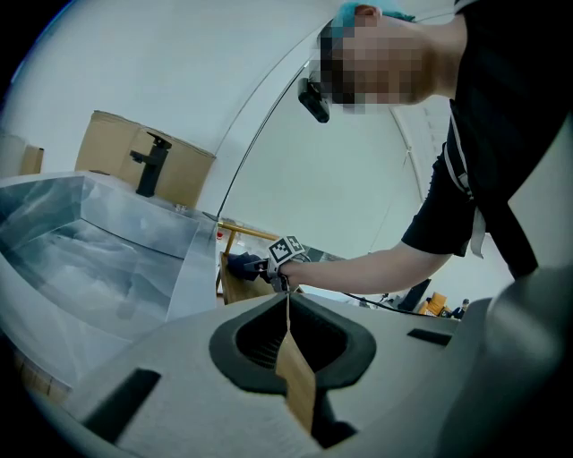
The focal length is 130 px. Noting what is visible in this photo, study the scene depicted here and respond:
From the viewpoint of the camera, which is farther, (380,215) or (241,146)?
(380,215)

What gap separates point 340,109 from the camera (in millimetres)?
825

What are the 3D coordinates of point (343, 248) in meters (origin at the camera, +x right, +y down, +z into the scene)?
(0.594, 0.225, 1.330)

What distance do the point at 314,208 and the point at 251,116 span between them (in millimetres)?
729

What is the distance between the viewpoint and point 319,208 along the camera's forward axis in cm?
101.9

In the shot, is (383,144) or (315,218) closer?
(315,218)

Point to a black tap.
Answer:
(150, 162)

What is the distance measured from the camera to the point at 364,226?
55.70 inches

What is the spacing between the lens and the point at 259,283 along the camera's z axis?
1.536 feet

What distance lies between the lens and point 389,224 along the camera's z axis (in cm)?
175.0

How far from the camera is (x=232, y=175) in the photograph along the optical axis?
482 millimetres

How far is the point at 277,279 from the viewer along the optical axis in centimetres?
37.2

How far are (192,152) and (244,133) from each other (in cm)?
20.8

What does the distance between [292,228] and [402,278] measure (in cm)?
76.1

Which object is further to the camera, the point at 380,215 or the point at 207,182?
the point at 380,215

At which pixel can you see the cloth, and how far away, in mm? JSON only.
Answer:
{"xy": [240, 266], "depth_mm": 436}

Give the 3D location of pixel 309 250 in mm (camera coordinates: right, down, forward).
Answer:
(226, 236, 1285)

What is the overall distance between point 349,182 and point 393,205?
115.1cm

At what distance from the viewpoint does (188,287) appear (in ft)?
0.444
